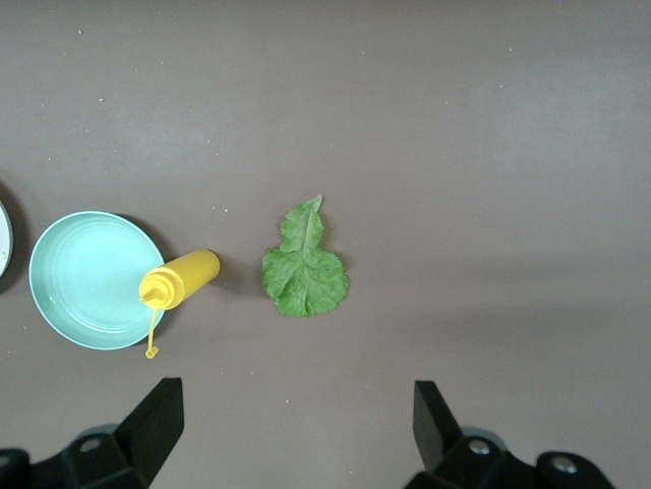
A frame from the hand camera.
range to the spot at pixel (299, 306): 55.2 cm
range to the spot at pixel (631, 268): 53.4 cm
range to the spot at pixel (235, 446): 60.3 cm
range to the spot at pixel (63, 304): 56.9 cm
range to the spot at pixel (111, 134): 53.6 cm
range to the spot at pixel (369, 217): 53.9 cm
